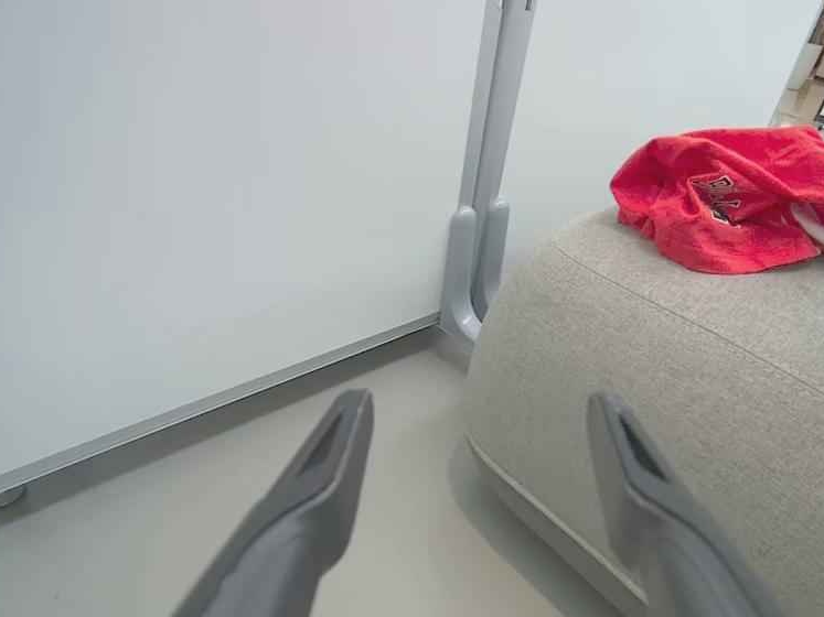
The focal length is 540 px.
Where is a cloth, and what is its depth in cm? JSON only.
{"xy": [750, 199], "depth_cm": 39.0}
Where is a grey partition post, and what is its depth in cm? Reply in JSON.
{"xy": [480, 218], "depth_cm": 75.5}
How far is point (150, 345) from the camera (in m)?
0.514
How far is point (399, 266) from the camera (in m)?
0.699
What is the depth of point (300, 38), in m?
0.460
